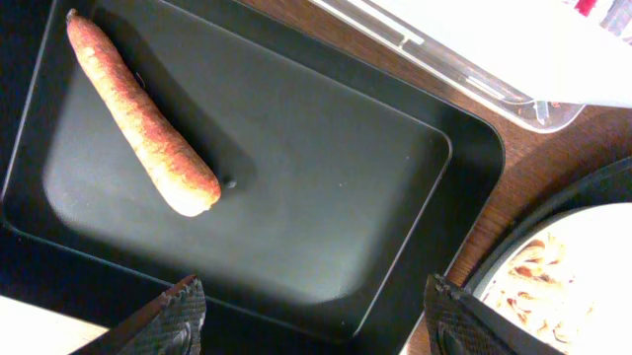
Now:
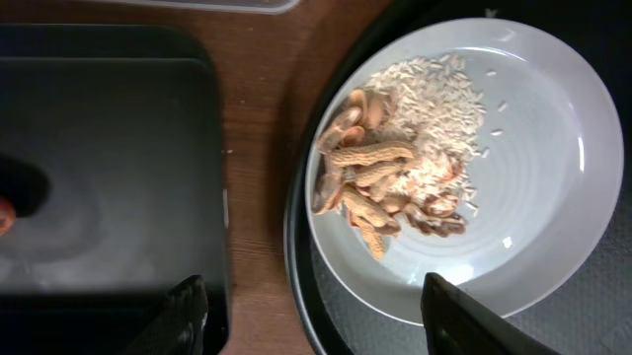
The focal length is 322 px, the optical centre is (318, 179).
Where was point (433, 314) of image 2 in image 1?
on the gripper
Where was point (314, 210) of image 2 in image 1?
hidden
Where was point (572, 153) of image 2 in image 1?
out of view
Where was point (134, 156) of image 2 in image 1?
[344, 186]
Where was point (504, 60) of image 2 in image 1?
out of view
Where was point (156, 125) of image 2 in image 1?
[377, 169]
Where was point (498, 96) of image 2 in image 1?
out of view
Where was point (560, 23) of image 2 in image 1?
out of view
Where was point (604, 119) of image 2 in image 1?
out of view
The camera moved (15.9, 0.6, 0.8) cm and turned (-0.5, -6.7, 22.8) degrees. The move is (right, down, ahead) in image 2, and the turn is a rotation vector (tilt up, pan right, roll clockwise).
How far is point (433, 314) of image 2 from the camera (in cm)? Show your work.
Match in image 1: it moves with the camera, so can't triangulate
Depth: about 8.7 cm
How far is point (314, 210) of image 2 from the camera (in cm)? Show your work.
Match in image 1: hidden, so can't triangulate
Depth: about 19.4 cm
